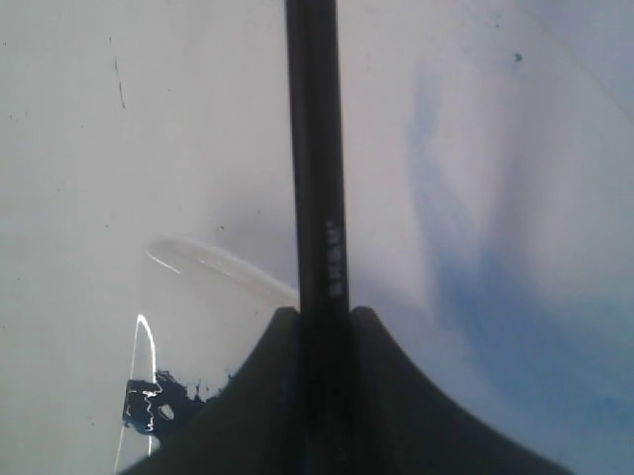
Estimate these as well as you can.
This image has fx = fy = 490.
<question>sideways + vertical offset from gripper axis to the navy paint puddle seen at (159, 408)</question>
<answer>left by 7.8 cm and down by 10.2 cm</answer>
<question>would 20 cm of forward travel leave the gripper short of the navy paint puddle seen at (159, 408)</question>
<answer>no</answer>
